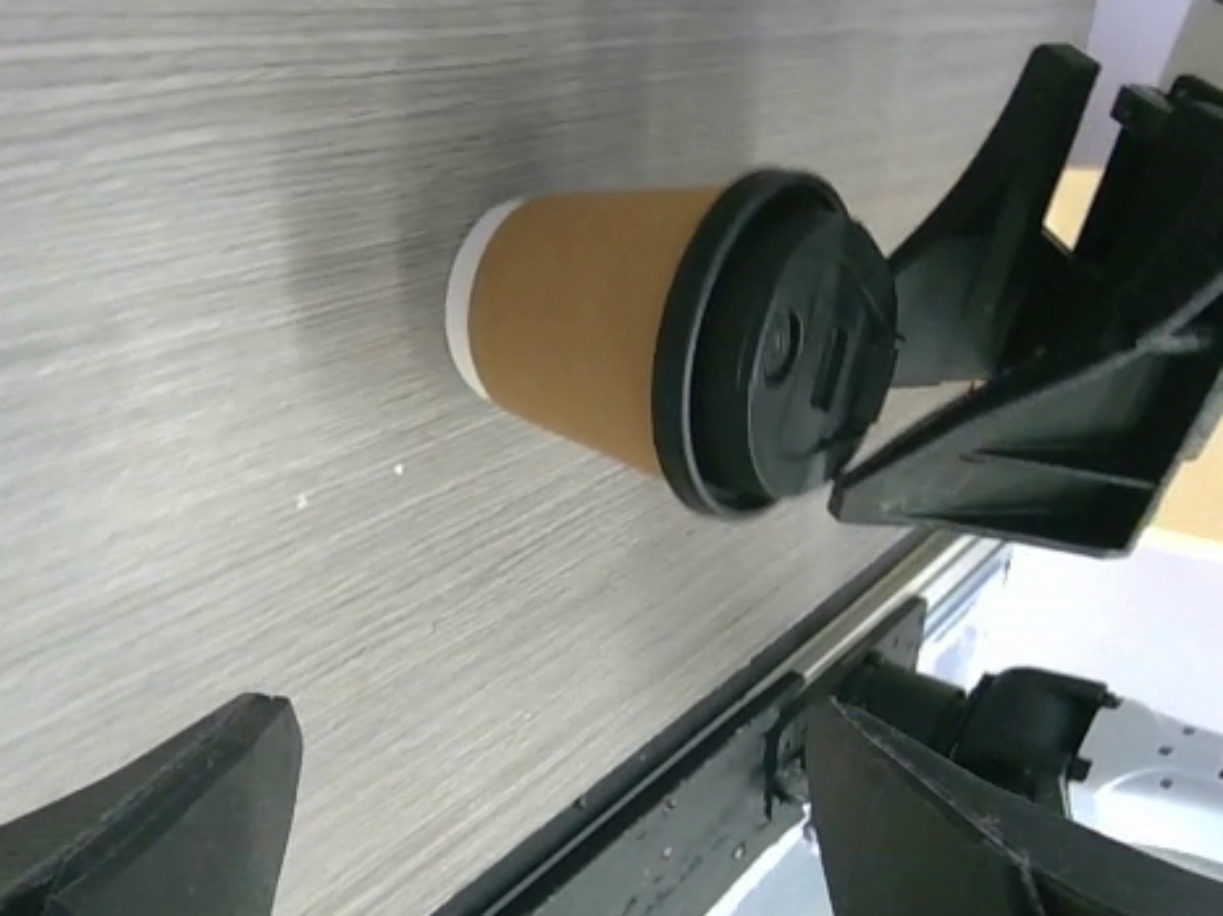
**For this image, determine the depth of the cup. Roughly is fine.**
26 centimetres

**Determine whether the cup is wider than 4 centimetres.**
Yes

**What is the longest measurement of the cup? Roughly is fine.**
12 centimetres

